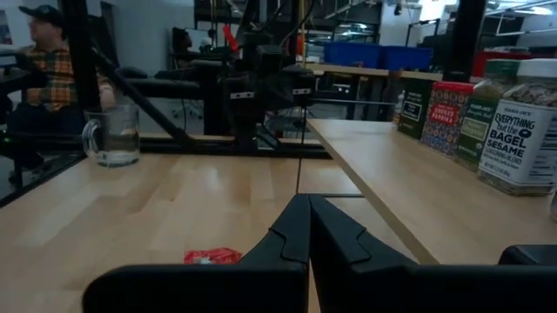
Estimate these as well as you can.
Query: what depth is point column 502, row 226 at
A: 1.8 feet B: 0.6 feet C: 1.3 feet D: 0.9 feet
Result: B
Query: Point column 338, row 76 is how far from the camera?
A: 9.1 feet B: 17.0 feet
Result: A
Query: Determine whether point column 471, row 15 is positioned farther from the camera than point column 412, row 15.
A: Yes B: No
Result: B
